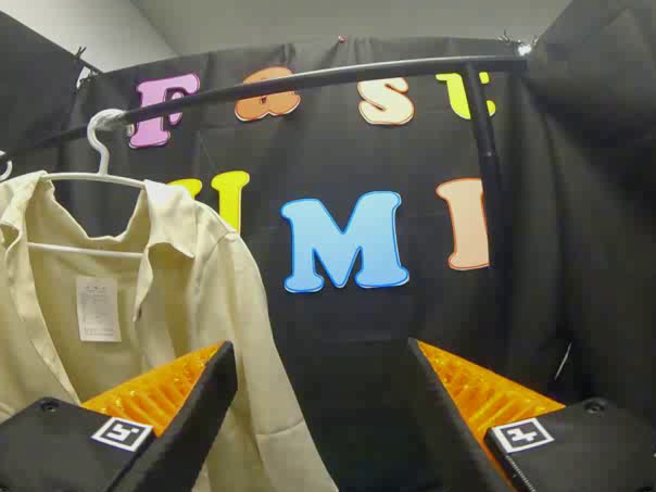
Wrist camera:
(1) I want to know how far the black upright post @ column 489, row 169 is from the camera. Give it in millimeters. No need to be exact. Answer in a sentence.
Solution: From the viewpoint of this photo, the black upright post @ column 489, row 169 is 251 mm away.
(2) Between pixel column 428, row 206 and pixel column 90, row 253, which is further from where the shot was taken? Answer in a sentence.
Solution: Out of pixel column 90, row 253 and pixel column 428, row 206, the one further from the camera is pixel column 428, row 206.
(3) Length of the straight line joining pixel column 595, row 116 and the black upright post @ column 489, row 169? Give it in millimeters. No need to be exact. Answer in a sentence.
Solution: A straight line from pixel column 595, row 116 to the black upright post @ column 489, row 169 would be 787 mm long.
